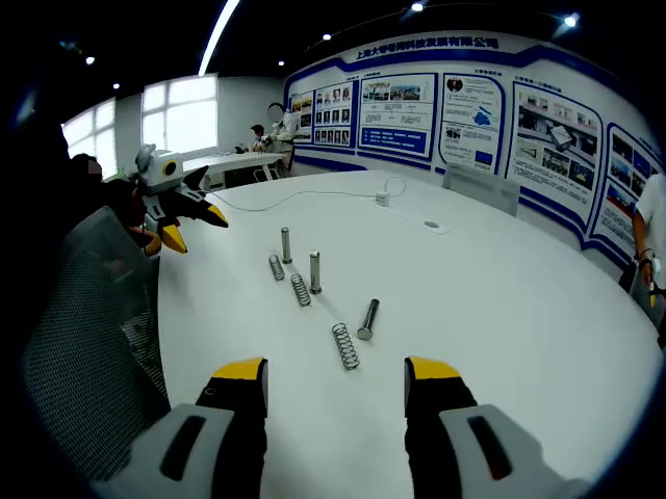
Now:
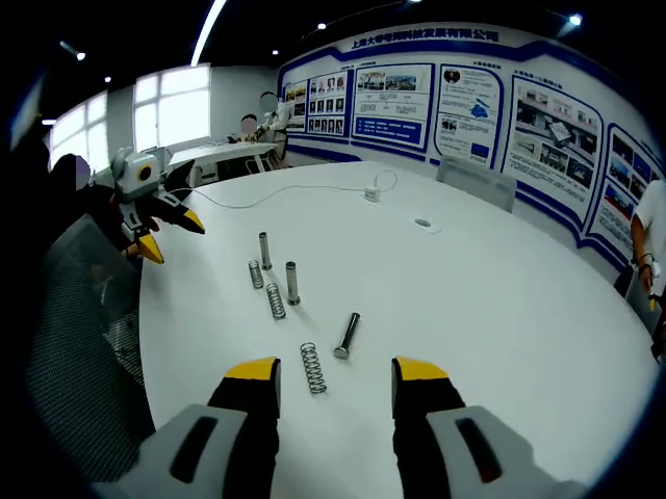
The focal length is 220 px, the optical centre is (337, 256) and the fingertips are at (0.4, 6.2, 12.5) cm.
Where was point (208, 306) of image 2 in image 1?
[230, 296]
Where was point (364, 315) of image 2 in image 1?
[383, 303]
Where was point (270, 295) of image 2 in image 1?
[294, 285]
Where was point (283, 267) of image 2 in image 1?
[307, 258]
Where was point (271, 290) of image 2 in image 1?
[295, 280]
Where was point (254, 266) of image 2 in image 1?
[274, 260]
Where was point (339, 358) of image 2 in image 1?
[362, 339]
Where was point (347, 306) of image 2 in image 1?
[366, 295]
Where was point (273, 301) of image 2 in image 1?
[297, 290]
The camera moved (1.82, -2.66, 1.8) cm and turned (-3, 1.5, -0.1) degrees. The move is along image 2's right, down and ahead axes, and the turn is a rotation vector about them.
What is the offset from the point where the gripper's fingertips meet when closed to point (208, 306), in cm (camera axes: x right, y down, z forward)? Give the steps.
Same point in image 1: (230, 296)
Lens distortion: too large to triangulate
Depth ≈ 25.1 cm
Right of the camera ≈ -17.0 cm
Down from the camera ≈ 6.6 cm
From the fingertips = (right, down, depth) − fingertips = (-17.0, 6.6, 25.1) − (0.4, 6.2, 12.5) = (-17.4, 0.4, 12.6) cm
Between the fingers? no
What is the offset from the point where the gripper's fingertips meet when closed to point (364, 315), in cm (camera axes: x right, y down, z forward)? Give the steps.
Same point in image 1: (383, 303)
Lens distortion: small
Without the rotation = (383, 303) rotated by (3, -1.5, 0.1) degrees = (377, 291)
Shift in y = 291 − 315 = -24 px
Pixels from centre = 291 − 256 = 35 px
Depth = (focal length × move down − pixels from centre × move ahead) ÷ shift = (220 × (-2.66) − 35 × 1.8) ÷ (-24) = (-585.2 − 63) ÷ (-24) = -648.2 ÷ (-24) = 27.0 cm
Right of the camera ≈ 3.5 cm
Down from the camera ≈ 7.5 cm
From the fingertips = (right, down, depth) − fingertips = (3.5, 7.5, 27.0) − (0.4, 6.2, 12.5) = (3.1, 1.3, 14.5) cm
Between the fingers? no
